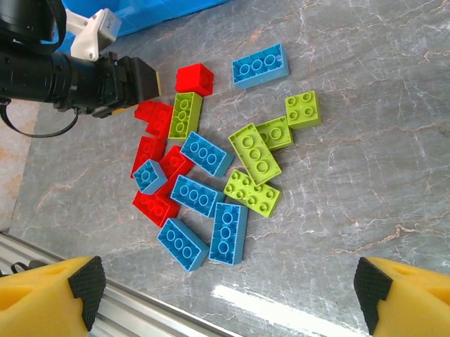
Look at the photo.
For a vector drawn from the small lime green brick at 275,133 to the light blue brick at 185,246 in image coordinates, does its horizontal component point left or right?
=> left
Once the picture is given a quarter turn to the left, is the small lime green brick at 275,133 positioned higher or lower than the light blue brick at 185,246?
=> higher
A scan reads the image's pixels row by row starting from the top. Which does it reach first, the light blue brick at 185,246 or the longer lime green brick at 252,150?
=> the longer lime green brick
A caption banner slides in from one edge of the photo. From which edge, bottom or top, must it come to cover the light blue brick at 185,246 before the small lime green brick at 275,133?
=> bottom
